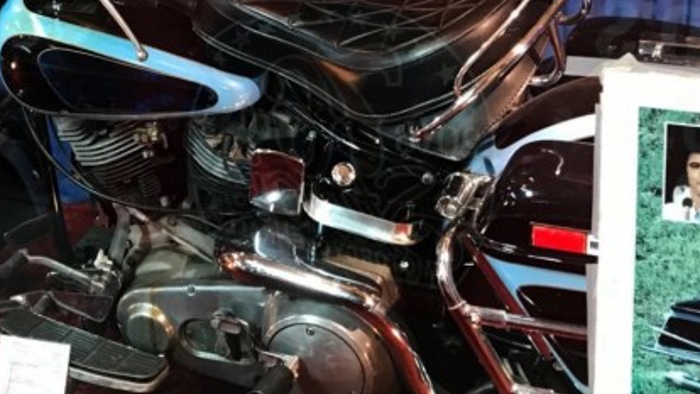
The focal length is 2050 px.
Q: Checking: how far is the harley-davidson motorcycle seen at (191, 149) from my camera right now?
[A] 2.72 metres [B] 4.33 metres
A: [B]
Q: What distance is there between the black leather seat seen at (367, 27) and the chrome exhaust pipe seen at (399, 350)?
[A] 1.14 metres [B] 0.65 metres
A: [B]
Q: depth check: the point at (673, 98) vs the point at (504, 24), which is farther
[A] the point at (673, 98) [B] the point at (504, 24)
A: [B]
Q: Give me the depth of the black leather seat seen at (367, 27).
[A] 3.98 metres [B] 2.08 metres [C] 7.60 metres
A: [A]
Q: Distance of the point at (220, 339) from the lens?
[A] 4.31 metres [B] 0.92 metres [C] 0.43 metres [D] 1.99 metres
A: [A]
